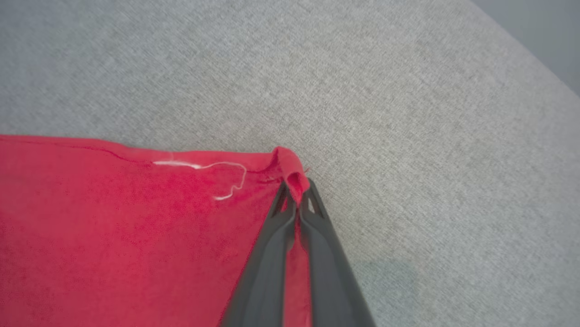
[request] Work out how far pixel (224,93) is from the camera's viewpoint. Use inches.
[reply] 5.3 in
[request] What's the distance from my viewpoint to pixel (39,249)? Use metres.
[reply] 0.116 m
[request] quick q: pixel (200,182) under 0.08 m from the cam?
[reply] Nope
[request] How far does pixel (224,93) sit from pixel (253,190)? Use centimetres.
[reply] 6.0 cm
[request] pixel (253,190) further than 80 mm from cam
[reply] Yep
